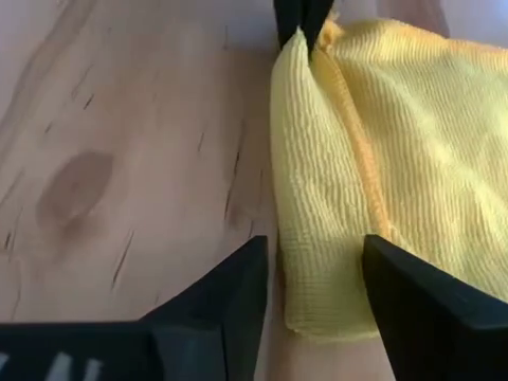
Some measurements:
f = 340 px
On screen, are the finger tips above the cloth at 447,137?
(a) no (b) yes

(a) no

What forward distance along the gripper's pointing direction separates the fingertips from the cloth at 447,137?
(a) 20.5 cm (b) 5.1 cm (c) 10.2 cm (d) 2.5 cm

(b) 5.1 cm

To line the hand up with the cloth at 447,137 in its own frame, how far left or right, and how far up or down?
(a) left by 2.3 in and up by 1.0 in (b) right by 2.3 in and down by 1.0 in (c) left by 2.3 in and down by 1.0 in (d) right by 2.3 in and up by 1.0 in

(d) right by 2.3 in and up by 1.0 in

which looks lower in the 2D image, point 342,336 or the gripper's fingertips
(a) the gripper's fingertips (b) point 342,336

(b) point 342,336

